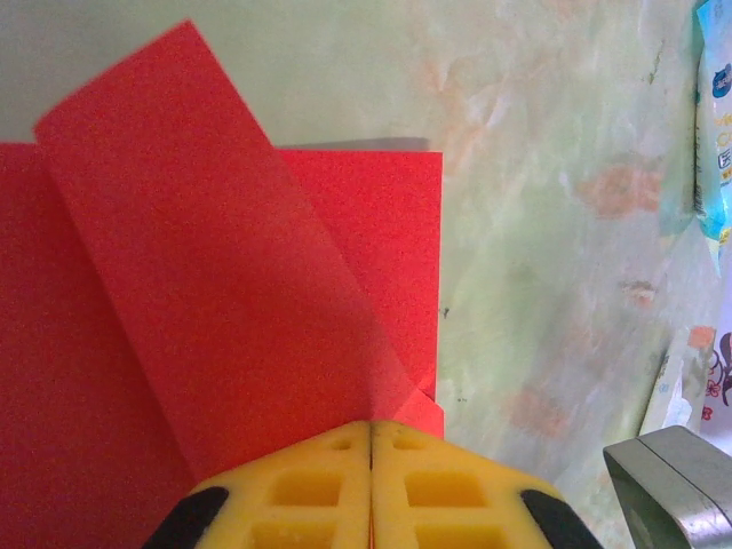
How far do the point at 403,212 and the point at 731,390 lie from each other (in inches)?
24.43

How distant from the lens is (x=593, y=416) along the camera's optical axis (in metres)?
0.213

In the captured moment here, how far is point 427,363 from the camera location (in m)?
0.106

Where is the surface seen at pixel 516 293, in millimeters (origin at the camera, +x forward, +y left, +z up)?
(139, -46, -6)

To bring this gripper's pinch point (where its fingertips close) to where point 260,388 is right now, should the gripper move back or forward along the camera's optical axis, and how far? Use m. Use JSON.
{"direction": "back", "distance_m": 0.021}

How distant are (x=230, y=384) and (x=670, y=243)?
29.7cm

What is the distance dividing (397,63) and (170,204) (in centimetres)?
5.4

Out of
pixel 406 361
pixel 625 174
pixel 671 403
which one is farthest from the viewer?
pixel 671 403

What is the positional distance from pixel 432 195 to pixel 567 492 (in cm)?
17.6

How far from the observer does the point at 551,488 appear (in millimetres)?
66

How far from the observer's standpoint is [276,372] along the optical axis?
76 millimetres

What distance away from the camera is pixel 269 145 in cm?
6.9

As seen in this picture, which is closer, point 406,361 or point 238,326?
point 238,326

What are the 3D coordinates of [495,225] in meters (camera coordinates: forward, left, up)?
(0.124, -0.036, 0.013)

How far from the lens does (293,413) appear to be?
7.9 centimetres

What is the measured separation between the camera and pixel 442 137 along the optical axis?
0.335 ft

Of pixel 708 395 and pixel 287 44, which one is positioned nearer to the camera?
pixel 287 44

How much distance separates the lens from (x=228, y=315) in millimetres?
69

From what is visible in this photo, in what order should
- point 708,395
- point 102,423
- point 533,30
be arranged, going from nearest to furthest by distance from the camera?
1. point 102,423
2. point 533,30
3. point 708,395

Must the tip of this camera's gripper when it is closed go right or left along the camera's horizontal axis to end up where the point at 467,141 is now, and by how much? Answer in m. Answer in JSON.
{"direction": "right", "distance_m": 0.023}

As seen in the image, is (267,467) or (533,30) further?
(533,30)

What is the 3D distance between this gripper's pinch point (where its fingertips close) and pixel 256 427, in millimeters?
28

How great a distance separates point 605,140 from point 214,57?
16.2cm

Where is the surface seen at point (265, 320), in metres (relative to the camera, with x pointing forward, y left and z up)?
(0.074, 0.016, -0.008)

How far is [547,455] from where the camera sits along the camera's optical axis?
0.582 ft

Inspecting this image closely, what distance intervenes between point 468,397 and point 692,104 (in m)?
0.255

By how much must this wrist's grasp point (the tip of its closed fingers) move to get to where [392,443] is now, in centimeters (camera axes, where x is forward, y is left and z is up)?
(-1.6, -0.4, 0.0)
